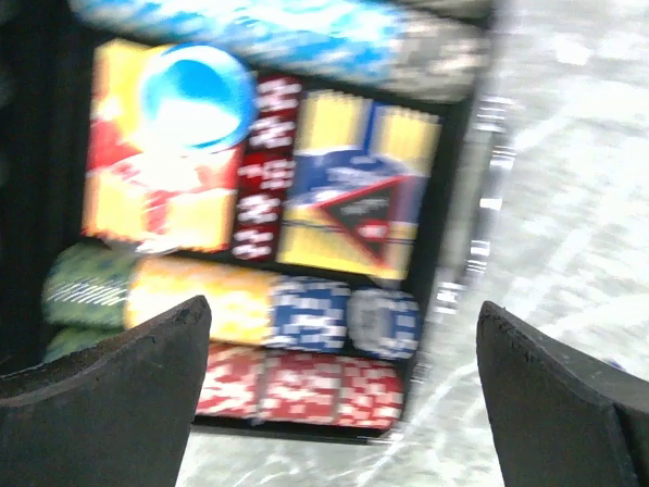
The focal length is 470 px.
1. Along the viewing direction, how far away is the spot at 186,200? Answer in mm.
about 243mm
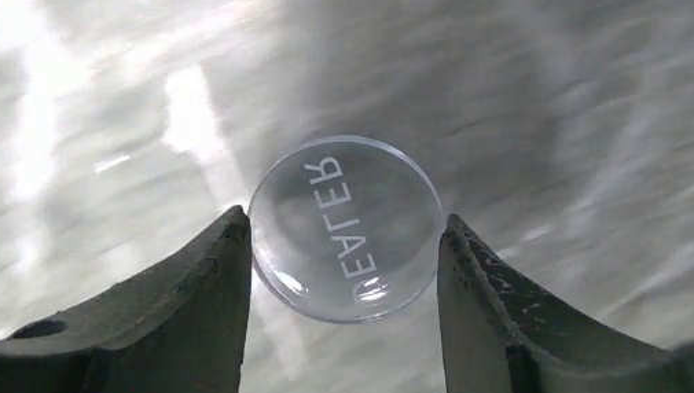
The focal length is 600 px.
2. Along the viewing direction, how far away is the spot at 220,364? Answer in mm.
about 109mm
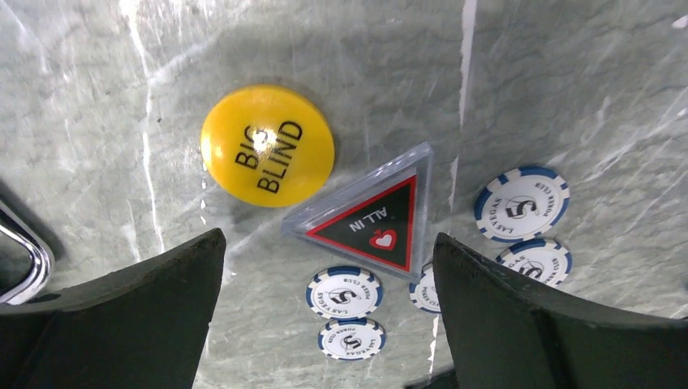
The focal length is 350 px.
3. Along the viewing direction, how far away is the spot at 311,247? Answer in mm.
about 167mm
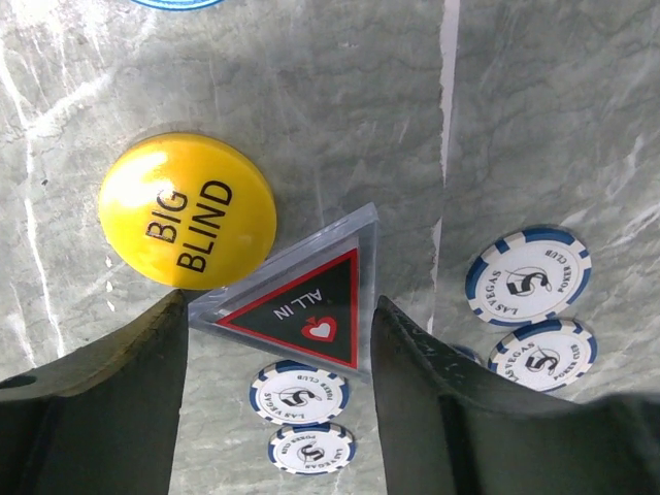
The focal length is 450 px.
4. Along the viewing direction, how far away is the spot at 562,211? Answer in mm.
about 139mm
